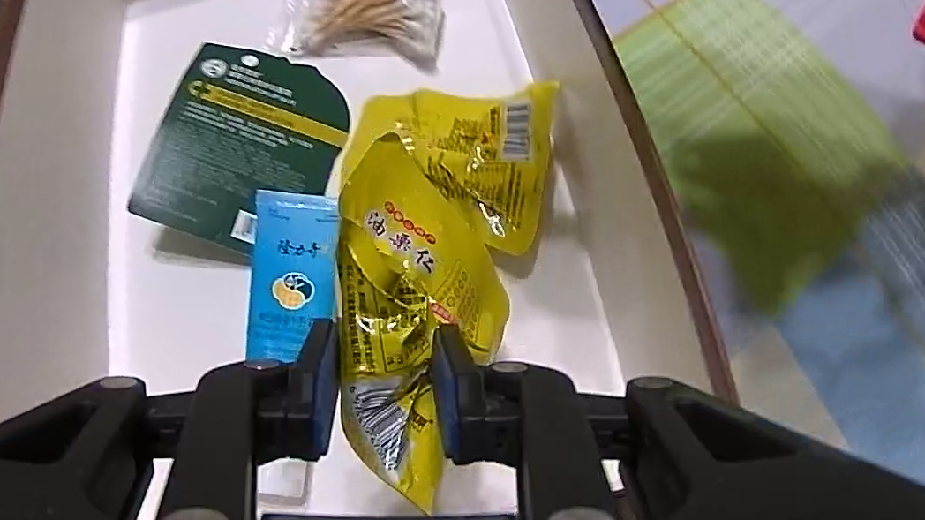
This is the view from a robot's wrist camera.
Input: Which way would a fan aimed from the green lip-salve card seen at column 251, row 123 at the yellow snack pack seen at column 486, row 151 push the air, left or right as seen by the camera?
Output: right
Input: Suppose the green lip-salve card seen at column 251, row 123 gets bumped leftward in the photo. Does that move it toward the centre?
Output: no
